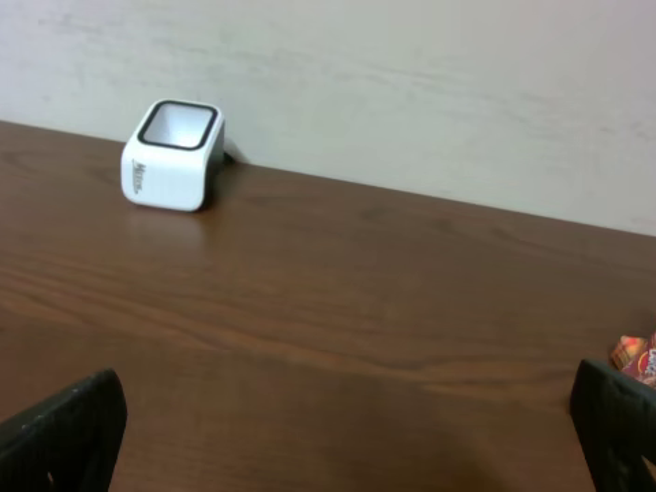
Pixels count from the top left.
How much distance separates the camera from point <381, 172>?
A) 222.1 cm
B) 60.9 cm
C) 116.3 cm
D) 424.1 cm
B) 60.9 cm

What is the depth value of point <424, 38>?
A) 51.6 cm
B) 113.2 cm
A) 51.6 cm

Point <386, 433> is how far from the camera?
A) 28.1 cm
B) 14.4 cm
A) 28.1 cm

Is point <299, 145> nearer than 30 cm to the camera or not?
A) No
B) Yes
A) No

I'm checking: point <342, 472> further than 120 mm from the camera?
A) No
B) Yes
B) Yes

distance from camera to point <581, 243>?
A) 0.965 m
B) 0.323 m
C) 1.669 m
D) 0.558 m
D) 0.558 m

